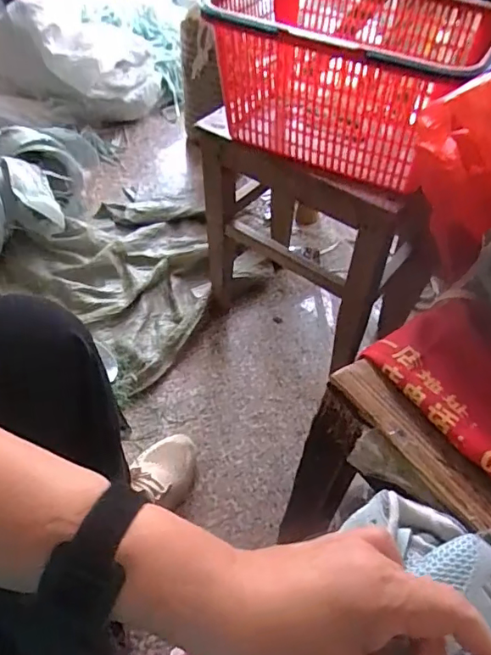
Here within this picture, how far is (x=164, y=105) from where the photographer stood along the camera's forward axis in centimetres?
157.6

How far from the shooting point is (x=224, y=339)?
1036 mm

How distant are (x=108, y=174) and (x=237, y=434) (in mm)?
818

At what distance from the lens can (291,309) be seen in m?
1.11

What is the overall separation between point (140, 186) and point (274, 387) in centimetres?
68.1

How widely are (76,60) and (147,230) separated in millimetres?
526

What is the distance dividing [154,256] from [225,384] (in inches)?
14.91

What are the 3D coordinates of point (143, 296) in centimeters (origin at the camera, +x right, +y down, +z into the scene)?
(-20.5, -6.2, 106.3)

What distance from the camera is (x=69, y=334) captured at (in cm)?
43.6

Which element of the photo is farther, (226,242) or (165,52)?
(165,52)

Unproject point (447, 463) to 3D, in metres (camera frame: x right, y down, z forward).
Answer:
(0.149, 0.101, 0.377)

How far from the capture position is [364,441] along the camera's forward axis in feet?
1.29

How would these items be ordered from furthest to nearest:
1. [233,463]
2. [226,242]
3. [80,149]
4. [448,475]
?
[80,149]
[226,242]
[233,463]
[448,475]

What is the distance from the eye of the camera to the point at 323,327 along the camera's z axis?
1076 millimetres

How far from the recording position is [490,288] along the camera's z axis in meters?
0.44

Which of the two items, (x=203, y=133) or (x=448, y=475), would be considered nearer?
(x=448, y=475)

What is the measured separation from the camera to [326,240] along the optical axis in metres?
1.24

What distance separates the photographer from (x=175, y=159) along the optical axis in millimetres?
1436

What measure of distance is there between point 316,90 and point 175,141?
3.256 feet

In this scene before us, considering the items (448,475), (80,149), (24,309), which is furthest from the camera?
(80,149)

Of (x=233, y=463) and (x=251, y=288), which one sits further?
(x=251, y=288)

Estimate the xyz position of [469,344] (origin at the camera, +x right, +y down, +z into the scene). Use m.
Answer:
(0.189, 0.015, 0.432)

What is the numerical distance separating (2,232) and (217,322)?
48.0 centimetres
